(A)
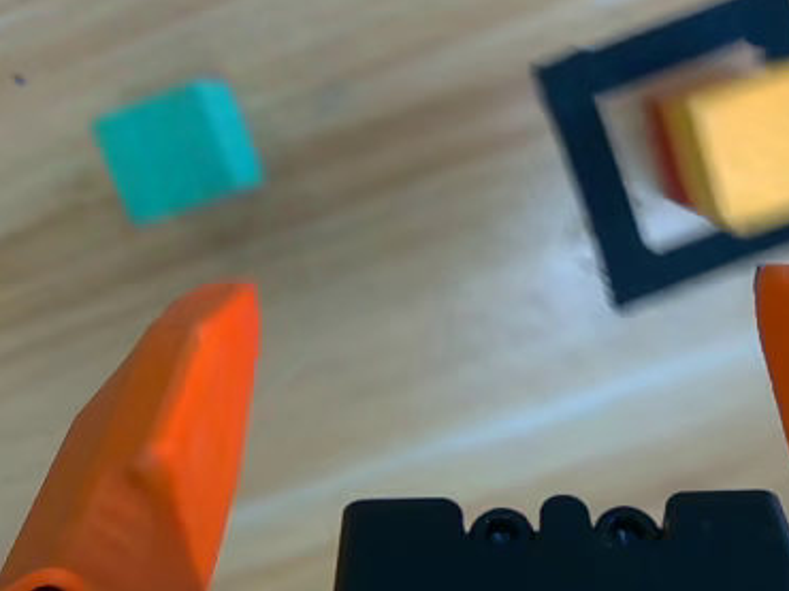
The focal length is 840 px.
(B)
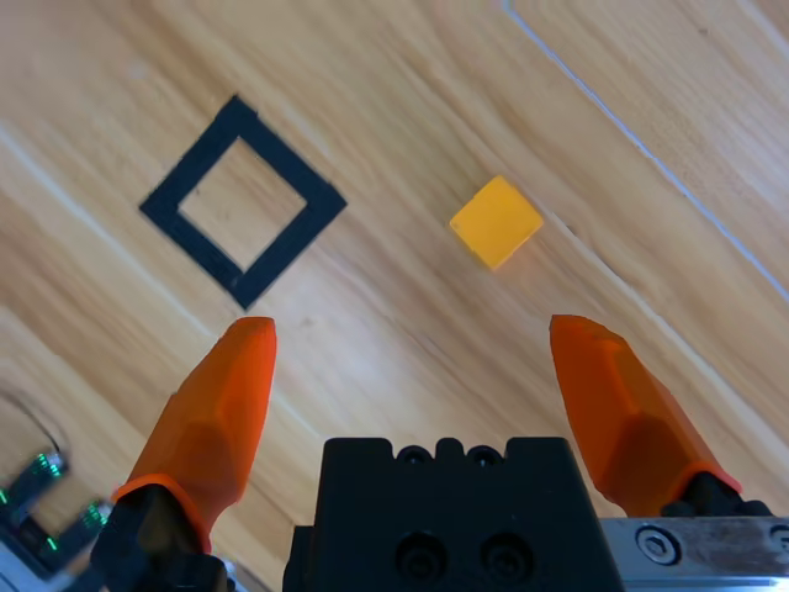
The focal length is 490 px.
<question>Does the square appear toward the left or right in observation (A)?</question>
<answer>right</answer>
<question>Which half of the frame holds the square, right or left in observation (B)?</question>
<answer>left</answer>
